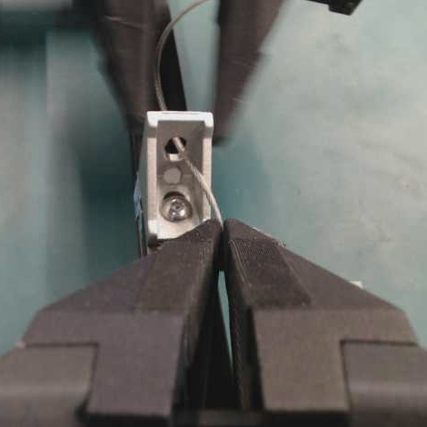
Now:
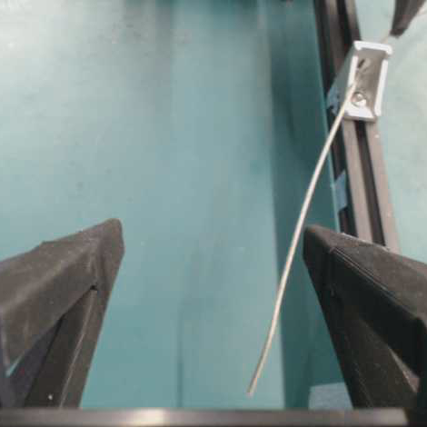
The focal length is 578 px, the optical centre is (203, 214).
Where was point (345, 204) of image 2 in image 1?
hidden
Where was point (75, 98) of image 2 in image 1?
out of view
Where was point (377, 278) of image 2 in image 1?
on the gripper
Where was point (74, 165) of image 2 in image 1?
out of view
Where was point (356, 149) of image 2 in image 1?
hidden
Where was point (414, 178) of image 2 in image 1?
hidden
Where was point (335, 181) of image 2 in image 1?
hidden
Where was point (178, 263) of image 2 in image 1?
out of view
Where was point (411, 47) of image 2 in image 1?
[275, 94]
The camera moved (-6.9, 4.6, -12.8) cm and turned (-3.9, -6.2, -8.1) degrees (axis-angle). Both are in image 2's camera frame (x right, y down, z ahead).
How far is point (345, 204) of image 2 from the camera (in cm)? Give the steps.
Match in image 1: hidden, so can't triangulate
Depth by eye ≈ 27.4 cm
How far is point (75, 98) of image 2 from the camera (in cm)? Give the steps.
Match in image 1: out of view, so can't triangulate
Depth by eye ≈ 31.9 cm
